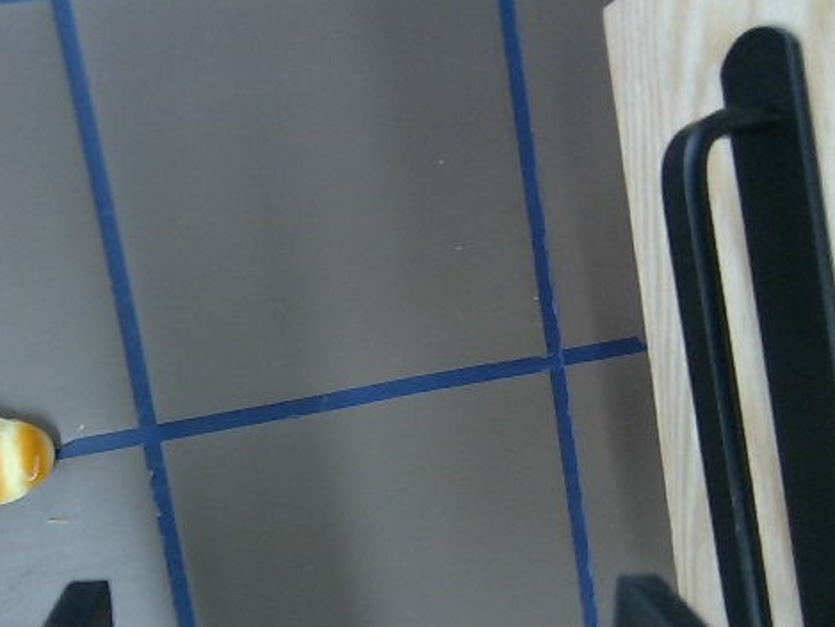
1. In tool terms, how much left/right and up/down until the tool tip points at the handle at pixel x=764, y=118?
Right by 13.7 cm, then up by 10.3 cm
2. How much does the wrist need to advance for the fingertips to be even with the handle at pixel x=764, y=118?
14.1 cm
